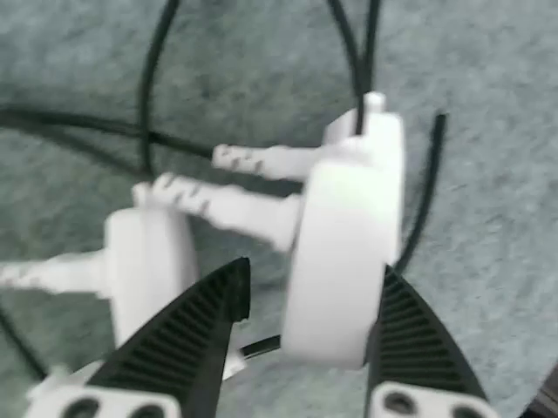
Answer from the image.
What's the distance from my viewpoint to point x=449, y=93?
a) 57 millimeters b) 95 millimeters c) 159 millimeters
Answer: c)
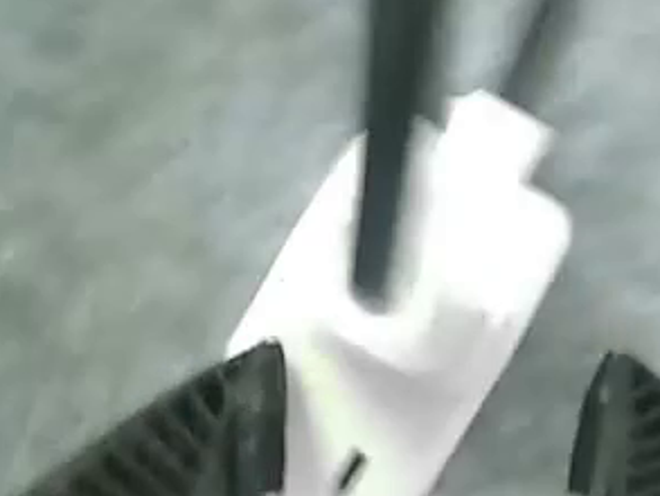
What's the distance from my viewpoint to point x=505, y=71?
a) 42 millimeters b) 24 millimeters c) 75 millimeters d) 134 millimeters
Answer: d)
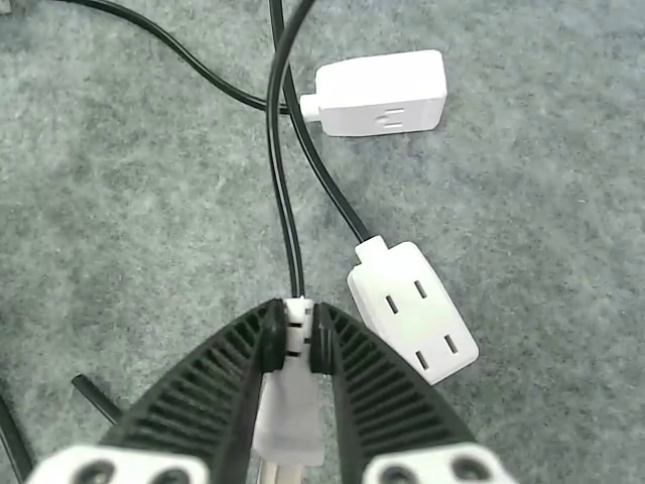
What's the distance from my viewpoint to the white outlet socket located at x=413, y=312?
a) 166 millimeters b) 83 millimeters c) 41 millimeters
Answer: a)
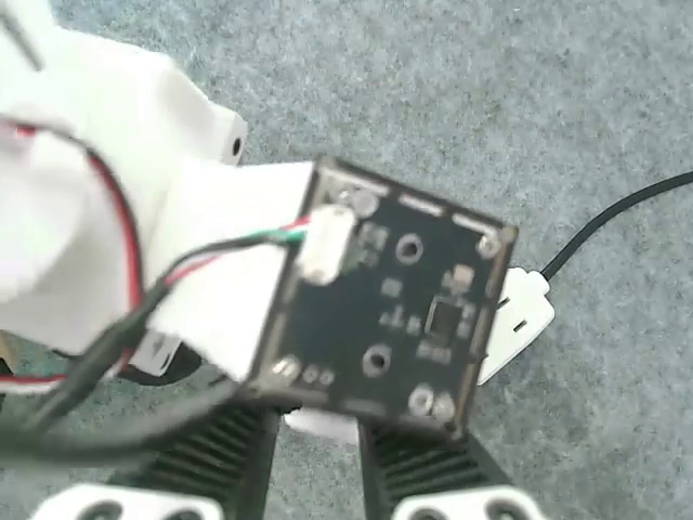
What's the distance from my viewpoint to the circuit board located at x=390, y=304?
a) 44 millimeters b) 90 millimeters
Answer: b)
